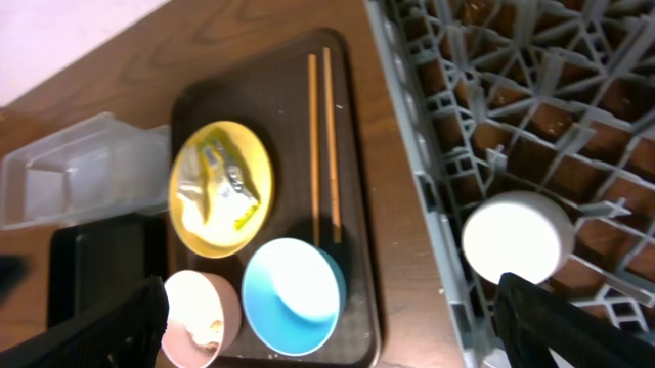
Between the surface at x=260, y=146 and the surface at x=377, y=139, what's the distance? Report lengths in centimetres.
15.0 centimetres

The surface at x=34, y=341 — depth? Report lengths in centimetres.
6.0 centimetres

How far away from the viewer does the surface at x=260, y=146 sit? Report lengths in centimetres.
42.4 centimetres

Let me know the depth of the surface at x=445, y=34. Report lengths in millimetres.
338 millimetres

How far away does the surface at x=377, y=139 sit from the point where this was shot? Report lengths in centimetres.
37.1 centimetres

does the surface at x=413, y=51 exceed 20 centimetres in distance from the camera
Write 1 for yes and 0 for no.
1

